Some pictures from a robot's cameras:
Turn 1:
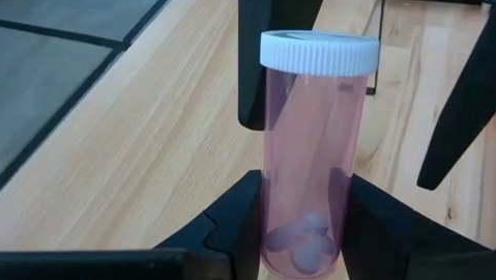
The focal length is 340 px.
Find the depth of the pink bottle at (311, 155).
3.0 inches.
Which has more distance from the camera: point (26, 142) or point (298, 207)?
Farther: point (26, 142)
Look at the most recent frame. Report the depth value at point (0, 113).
About 75.1 inches.
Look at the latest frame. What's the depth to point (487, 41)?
It's about 2.5 inches away.
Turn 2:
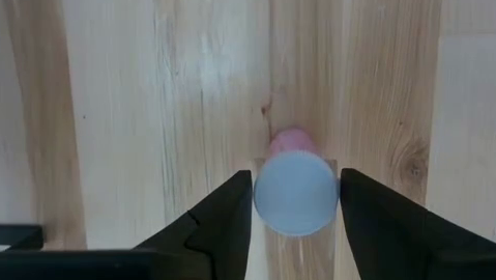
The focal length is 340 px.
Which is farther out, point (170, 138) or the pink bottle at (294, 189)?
It's point (170, 138).
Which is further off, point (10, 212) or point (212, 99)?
I think point (10, 212).
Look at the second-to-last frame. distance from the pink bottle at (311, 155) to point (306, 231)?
About 0.8 inches.
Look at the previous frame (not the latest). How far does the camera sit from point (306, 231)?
Maybe 3.4 inches.
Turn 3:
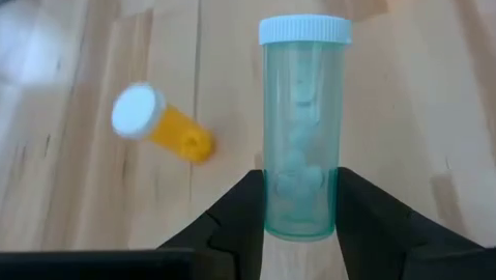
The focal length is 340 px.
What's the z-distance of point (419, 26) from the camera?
Estimated at 7.1 inches.
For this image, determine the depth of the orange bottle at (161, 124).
Estimated at 6.6 inches.
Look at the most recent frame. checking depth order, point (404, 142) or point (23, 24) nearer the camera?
The closer one is point (404, 142).
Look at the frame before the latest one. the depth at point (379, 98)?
Roughly 6.0 inches.
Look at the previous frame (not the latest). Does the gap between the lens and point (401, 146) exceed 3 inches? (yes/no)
Yes.
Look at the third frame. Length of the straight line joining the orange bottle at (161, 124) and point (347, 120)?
Looks like 3.9 inches.
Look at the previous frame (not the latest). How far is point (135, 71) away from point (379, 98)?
Estimated: 4.6 inches.
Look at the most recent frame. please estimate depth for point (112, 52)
Around 11.2 inches.
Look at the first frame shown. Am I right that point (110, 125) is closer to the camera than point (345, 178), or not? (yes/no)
No.
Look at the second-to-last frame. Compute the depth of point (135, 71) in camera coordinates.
The depth is 6.4 inches.
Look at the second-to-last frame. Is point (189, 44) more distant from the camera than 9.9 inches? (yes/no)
No.
